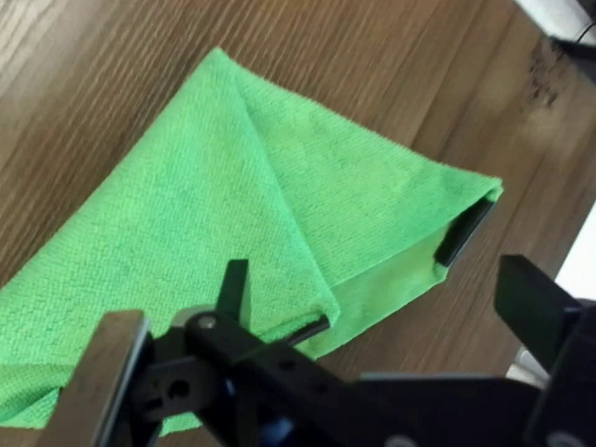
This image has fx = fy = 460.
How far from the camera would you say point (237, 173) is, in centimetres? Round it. 22 cm.
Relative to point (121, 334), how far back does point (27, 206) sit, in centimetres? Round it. 10 cm.
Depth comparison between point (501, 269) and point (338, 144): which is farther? Point (338, 144).
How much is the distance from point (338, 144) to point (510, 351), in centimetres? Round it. 21 cm.
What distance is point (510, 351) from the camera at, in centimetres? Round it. 33 cm.
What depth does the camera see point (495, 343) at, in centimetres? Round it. 32 cm.
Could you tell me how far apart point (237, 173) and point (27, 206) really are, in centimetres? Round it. 9 cm.
